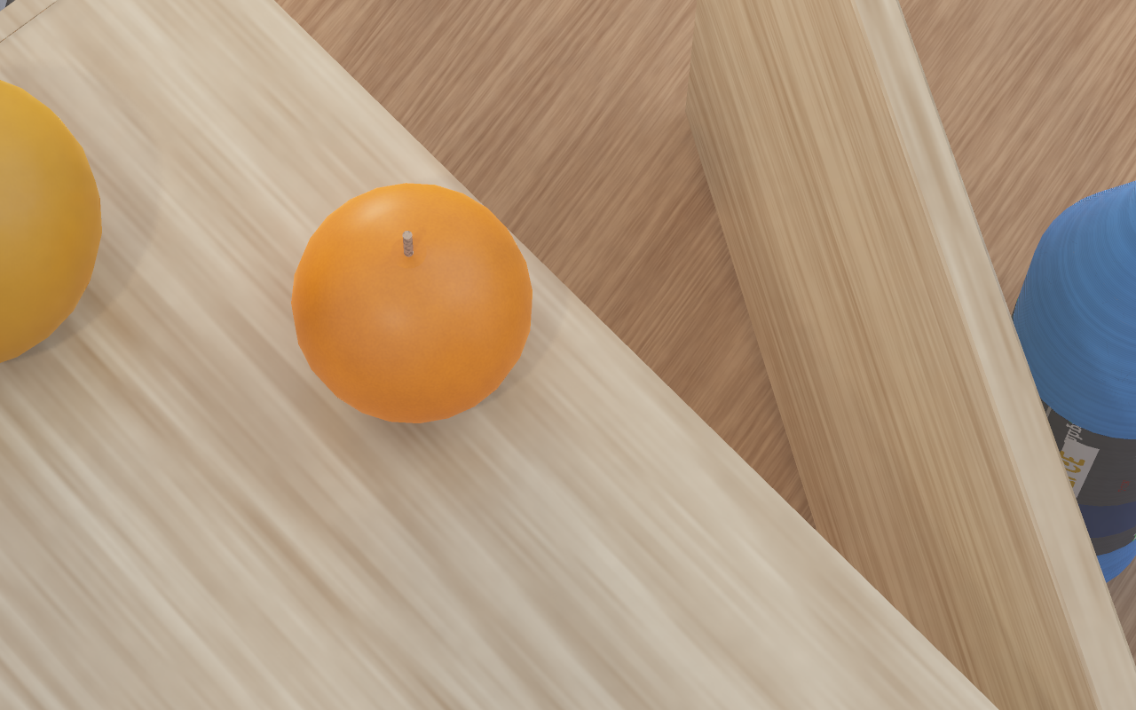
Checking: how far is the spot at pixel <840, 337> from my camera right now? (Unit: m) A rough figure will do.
0.99
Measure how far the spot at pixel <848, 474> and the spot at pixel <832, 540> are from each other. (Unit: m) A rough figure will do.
0.06
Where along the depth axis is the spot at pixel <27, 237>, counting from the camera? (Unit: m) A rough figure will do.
0.76
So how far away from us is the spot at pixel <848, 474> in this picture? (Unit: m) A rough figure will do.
1.02
